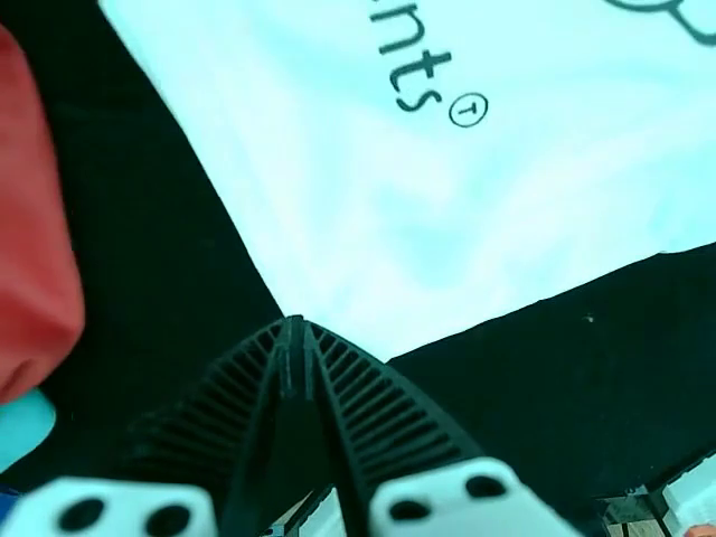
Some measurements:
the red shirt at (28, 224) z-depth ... 0.18 metres.
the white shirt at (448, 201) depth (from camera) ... 0.21 metres.
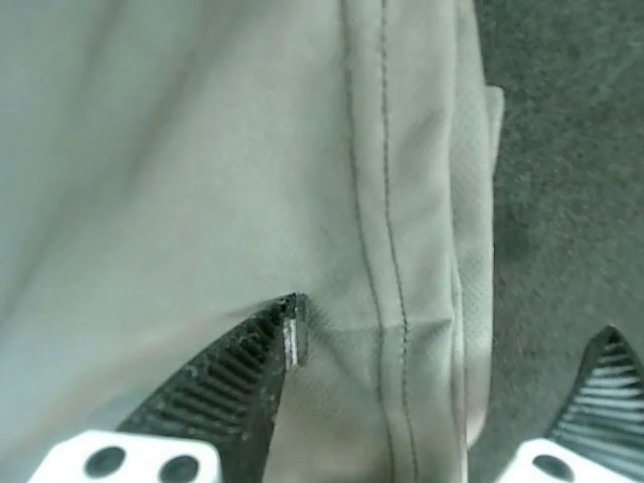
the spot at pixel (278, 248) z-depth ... 0.13 metres.
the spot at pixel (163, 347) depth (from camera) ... 0.14 metres.
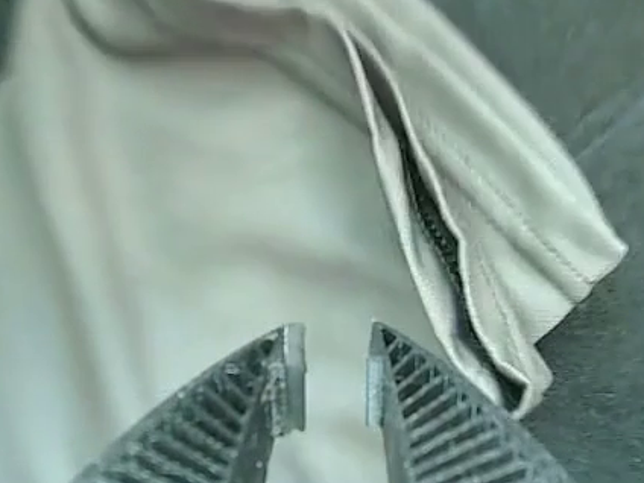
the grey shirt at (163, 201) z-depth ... 0.21 metres.
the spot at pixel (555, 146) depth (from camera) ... 0.19 metres.
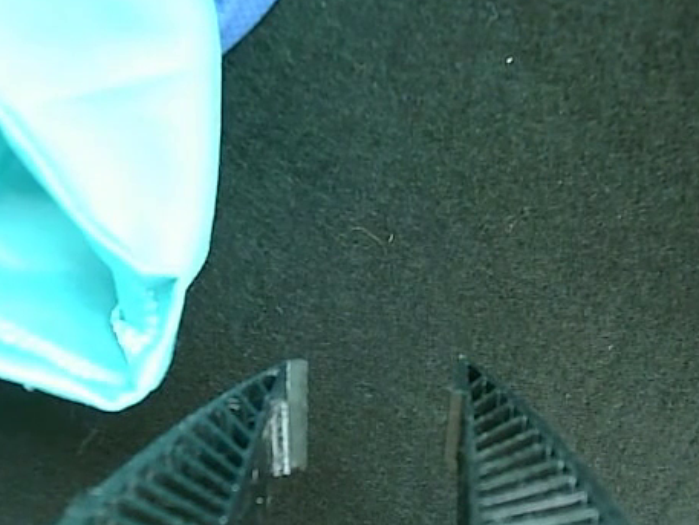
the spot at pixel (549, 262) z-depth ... 0.21 metres.
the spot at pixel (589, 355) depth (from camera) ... 0.21 metres.
